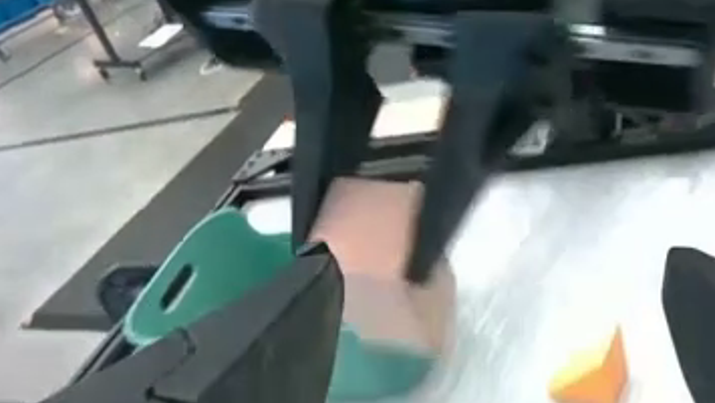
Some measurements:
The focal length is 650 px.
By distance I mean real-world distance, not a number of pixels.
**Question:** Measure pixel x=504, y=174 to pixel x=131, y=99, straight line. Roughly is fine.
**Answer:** around 4.3 m

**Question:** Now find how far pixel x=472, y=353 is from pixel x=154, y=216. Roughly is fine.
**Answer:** around 2.7 m

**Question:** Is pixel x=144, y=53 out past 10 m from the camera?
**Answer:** no

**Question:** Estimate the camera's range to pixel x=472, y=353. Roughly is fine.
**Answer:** around 0.5 m

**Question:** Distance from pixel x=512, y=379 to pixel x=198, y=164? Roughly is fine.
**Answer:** around 3.0 m

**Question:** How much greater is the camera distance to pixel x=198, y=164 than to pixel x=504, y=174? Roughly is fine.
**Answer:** around 2.7 m

